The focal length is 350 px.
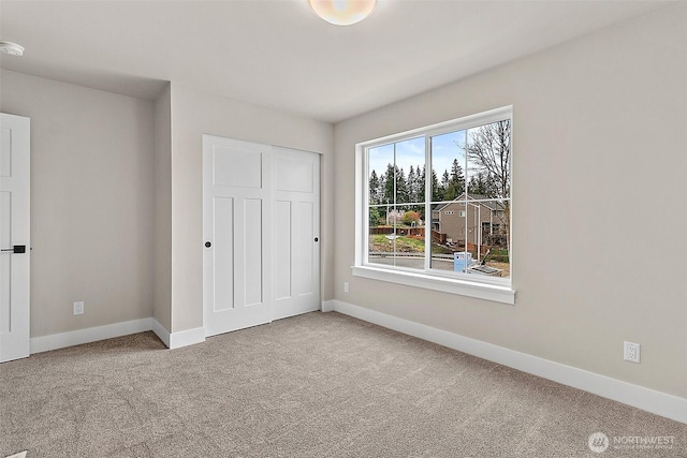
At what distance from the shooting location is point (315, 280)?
4.55 m

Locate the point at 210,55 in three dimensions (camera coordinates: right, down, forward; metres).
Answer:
(-1.03, -1.35, 2.69)

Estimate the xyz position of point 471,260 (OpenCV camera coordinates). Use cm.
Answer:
(120, 29, 324)

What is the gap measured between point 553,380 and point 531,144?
1.78m

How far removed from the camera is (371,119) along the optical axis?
4.05 meters

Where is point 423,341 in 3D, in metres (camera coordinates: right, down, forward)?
(0.78, 1.10, 3.40)

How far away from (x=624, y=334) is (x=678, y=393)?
1.28 ft

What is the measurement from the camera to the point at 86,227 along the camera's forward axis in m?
3.40

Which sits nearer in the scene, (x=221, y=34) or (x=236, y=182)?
(x=221, y=34)

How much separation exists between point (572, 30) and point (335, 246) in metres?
3.22

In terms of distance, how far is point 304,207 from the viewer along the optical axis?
4.40m

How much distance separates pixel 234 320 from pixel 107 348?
115 cm

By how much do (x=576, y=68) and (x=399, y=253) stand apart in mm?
2309

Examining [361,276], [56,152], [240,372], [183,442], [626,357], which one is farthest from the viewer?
[361,276]

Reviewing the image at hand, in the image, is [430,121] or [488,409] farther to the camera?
[430,121]

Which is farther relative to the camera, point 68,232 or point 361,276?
point 361,276

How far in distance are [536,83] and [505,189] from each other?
85 centimetres

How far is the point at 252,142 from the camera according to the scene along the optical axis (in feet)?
12.6

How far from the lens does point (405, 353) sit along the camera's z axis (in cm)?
311

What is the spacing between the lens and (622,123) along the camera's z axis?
225 centimetres

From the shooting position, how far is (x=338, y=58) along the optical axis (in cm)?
275

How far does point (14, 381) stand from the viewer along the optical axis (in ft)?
8.30

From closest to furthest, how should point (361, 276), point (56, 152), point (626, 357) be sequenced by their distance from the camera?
point (626, 357)
point (56, 152)
point (361, 276)
